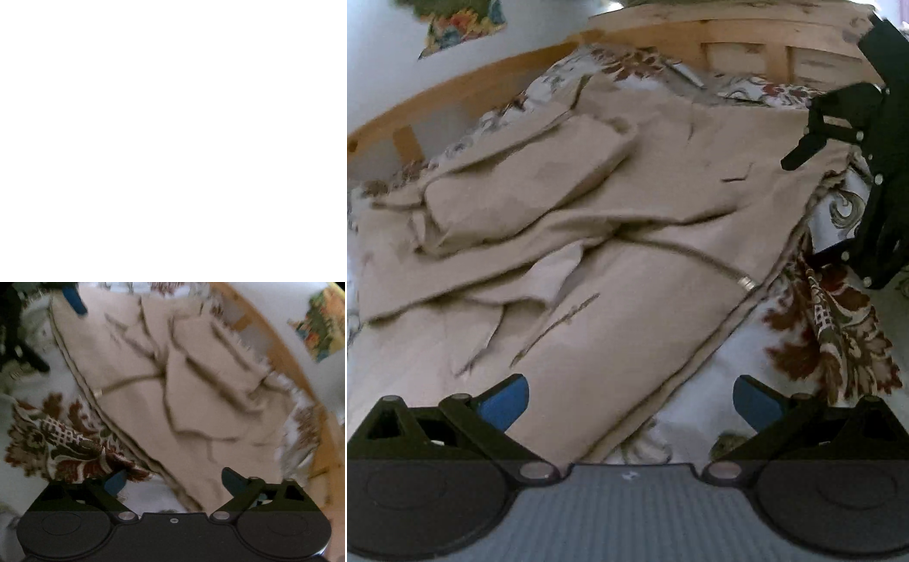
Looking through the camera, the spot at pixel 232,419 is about 30.9 cm away.
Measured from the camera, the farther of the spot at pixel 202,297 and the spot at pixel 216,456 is the spot at pixel 202,297.
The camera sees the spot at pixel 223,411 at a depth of 30.7 cm.
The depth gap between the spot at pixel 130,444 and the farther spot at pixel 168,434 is 4.5 cm.
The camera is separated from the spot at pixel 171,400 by 22.9 cm.
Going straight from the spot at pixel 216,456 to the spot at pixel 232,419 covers 10.8 cm.
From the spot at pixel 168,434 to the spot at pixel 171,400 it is 5.6 cm.
